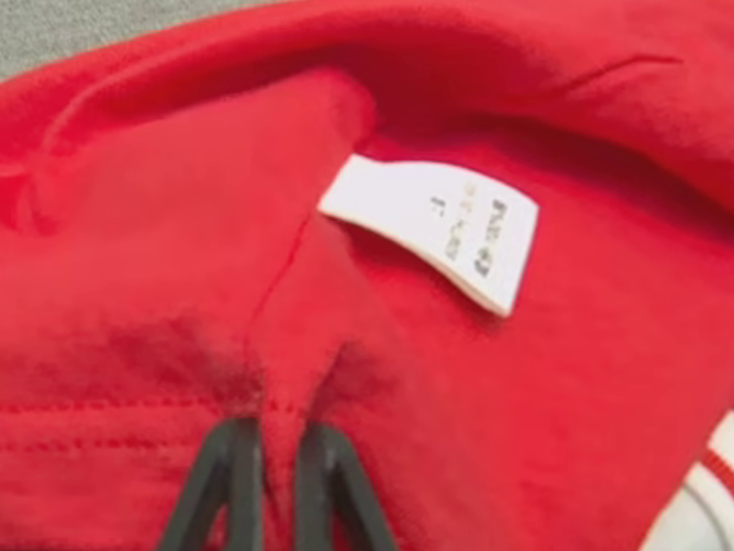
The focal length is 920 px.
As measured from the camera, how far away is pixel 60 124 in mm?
159

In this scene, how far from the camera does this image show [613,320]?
16.5 centimetres

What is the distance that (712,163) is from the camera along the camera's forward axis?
175mm

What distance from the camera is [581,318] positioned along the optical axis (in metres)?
0.16

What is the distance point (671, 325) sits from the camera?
16.6 centimetres

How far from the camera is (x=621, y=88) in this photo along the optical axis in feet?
0.57

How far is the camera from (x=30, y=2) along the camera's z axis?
0.24 m

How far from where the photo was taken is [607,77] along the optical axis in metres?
0.17
